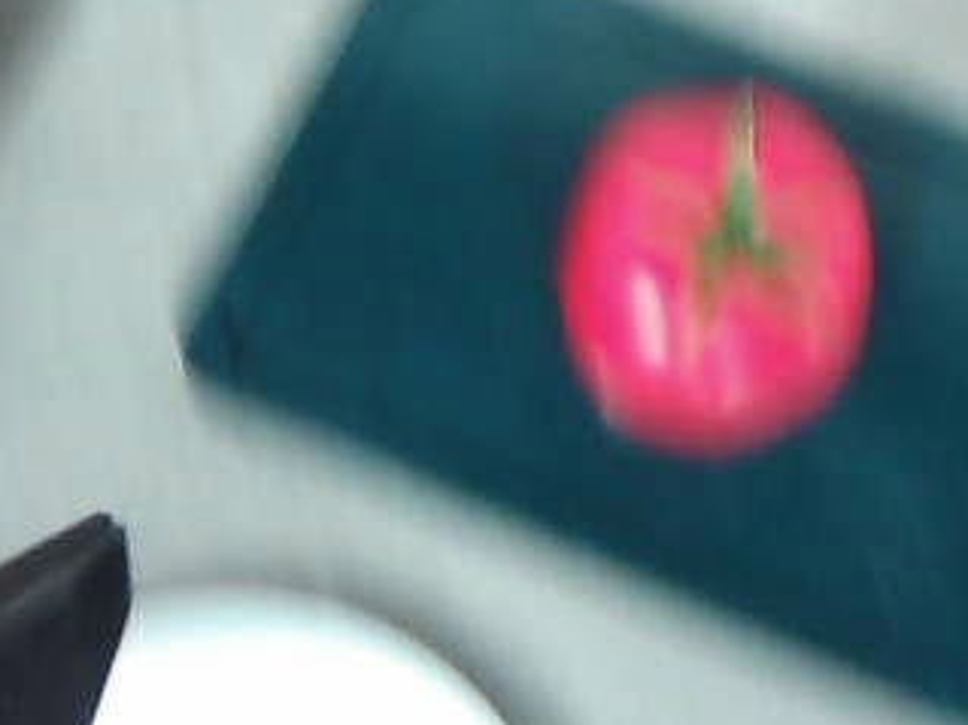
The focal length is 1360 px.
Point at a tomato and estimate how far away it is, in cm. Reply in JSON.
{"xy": [717, 259], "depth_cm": 32.3}
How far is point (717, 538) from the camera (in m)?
0.37
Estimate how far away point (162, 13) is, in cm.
40.1
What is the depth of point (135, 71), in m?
0.40
